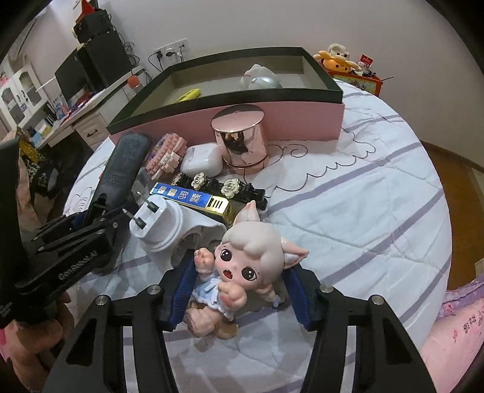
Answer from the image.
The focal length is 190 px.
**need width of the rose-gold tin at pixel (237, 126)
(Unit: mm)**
~41 mm

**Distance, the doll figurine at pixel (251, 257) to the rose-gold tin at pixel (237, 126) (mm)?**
~101 mm

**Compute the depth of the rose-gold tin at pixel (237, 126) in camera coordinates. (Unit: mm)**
~137 mm

